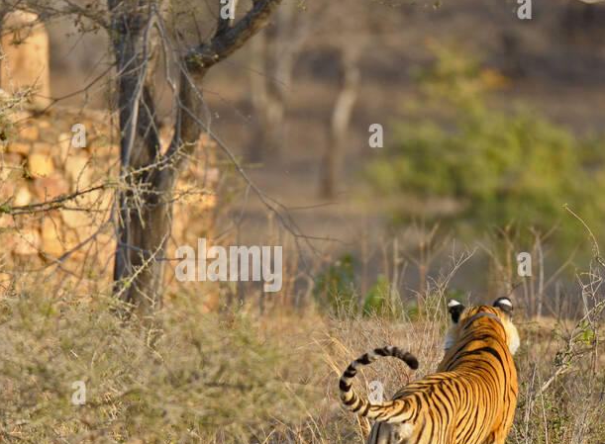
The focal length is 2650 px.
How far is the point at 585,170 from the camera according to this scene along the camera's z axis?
4919 cm

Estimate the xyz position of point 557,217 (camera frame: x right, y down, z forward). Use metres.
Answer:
(4.13, -0.08, 43.13)

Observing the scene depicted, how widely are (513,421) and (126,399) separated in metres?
4.75

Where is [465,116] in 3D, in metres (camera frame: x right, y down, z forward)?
(3.08, -1.99, 50.23)

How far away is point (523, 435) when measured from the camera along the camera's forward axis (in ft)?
44.4

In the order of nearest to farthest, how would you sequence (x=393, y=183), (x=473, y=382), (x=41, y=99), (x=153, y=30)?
(x=473, y=382)
(x=153, y=30)
(x=41, y=99)
(x=393, y=183)

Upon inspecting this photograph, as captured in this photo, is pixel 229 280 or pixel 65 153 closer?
pixel 229 280

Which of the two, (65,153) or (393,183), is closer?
(65,153)

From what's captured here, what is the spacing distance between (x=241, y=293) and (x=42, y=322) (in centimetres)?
1277

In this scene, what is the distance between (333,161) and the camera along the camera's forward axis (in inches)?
2564

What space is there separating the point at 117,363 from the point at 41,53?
31.6 feet

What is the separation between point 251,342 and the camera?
29.2 ft

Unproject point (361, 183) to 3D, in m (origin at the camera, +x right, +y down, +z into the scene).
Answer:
(1.21, -0.79, 54.36)

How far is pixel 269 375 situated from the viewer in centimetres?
875

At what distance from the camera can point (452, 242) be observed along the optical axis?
17618 mm

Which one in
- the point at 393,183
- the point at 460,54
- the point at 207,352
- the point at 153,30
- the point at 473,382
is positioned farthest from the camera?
the point at 460,54

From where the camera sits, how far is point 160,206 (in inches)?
596

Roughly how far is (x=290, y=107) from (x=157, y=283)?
6211cm

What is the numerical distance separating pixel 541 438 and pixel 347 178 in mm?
51804

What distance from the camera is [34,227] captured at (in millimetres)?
17669

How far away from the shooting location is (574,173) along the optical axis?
151 feet

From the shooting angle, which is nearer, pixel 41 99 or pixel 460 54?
pixel 41 99

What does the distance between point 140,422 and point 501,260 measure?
11.3 meters
